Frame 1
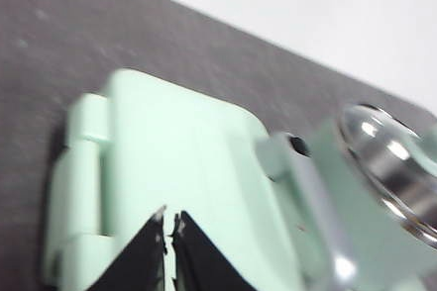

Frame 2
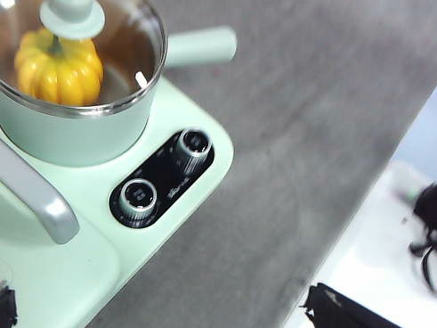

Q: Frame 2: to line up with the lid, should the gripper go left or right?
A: Left
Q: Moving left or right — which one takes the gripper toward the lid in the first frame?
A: Right
